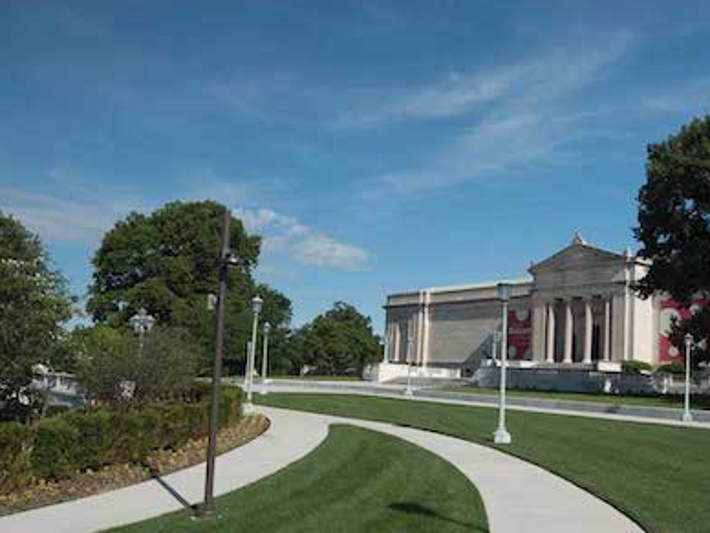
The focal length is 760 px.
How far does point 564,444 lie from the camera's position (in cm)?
1870

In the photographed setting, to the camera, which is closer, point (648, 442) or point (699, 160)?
point (648, 442)

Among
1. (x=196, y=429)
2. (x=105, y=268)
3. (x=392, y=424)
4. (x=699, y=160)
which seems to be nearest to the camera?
(x=196, y=429)

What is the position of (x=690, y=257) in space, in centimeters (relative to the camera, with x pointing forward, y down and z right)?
(3733, -48, 1705)

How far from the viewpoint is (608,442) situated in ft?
63.1

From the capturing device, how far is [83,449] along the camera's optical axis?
13.5 m

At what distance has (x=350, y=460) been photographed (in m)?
15.1

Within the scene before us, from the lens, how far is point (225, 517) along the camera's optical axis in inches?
392

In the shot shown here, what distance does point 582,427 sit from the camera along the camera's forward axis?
23899mm

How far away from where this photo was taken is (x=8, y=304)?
1821 centimetres

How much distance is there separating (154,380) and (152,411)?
6.99 m

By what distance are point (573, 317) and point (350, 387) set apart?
31601 mm

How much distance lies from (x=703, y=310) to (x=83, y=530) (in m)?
36.7

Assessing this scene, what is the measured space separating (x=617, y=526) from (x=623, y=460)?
689cm

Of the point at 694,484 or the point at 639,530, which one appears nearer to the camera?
the point at 639,530

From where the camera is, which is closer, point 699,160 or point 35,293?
point 35,293

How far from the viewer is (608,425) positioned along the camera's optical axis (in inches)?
979

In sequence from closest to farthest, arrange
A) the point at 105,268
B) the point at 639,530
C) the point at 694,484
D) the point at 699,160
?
the point at 639,530 < the point at 694,484 < the point at 699,160 < the point at 105,268

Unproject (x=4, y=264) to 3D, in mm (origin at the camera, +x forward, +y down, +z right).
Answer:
(19503, 7, -8435)

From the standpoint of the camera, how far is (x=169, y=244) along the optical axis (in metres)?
66.4

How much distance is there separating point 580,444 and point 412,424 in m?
6.77

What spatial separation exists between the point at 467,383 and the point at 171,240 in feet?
93.3

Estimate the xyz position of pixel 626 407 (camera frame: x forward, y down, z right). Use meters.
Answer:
(32.26, 6.21, 11.97)
